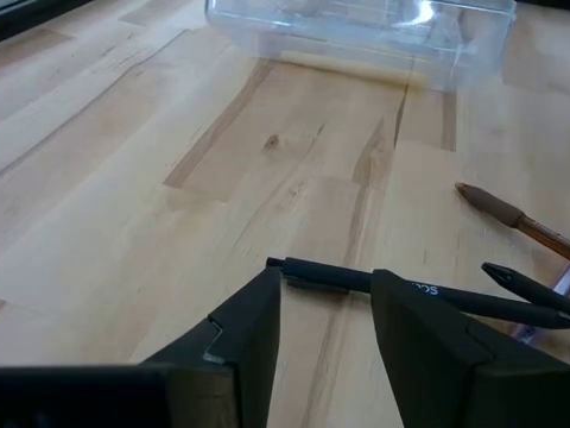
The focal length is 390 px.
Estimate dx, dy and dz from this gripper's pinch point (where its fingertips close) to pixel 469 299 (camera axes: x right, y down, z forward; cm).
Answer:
(7.7, 2.1, 7.3)

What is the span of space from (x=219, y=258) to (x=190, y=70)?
0.21 metres

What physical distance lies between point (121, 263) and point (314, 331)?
0.337 ft

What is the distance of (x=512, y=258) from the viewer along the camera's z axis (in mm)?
216

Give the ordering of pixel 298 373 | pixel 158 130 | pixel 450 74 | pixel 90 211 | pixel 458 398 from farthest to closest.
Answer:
pixel 450 74
pixel 158 130
pixel 90 211
pixel 298 373
pixel 458 398

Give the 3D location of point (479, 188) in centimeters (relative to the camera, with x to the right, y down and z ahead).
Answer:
(12.5, -1.6, 24.4)

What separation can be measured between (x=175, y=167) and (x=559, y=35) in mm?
514

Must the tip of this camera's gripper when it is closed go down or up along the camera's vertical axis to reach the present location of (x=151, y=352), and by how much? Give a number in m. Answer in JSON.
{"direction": "down", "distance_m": 0.040}

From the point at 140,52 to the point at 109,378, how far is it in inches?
15.13

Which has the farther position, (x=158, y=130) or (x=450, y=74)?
(x=450, y=74)

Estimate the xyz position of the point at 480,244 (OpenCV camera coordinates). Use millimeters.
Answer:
(114, 18, 222)

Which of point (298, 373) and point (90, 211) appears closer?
point (298, 373)

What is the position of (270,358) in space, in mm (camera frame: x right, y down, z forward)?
(-3, 32, 86)

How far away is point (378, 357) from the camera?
0.560ft

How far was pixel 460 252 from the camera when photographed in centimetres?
21.6

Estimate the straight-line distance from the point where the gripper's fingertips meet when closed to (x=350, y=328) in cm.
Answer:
8.0

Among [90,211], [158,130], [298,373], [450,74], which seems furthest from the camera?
[450,74]

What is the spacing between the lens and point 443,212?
0.24 meters

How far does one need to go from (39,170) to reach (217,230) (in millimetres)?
123

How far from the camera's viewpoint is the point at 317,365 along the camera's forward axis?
0.17m

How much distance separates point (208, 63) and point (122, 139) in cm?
13.1

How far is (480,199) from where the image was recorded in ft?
0.78

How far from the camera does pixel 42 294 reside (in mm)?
182

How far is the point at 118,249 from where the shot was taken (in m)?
0.20

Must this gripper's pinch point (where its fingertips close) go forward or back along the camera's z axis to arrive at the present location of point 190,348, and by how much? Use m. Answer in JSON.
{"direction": "back", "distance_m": 0.047}

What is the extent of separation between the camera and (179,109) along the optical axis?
299 mm

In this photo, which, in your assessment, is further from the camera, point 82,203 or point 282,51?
point 282,51
